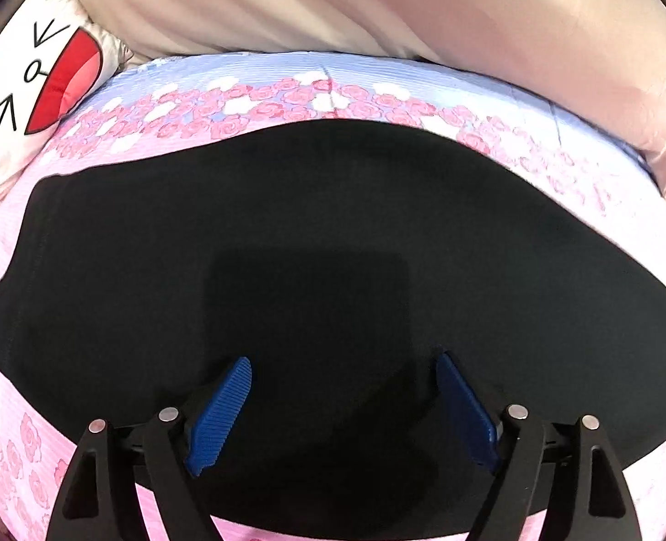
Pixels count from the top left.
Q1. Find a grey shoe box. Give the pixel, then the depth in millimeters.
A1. This photo doesn't show any grey shoe box.

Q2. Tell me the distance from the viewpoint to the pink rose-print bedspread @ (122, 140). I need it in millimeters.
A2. approximately 211 millimetres

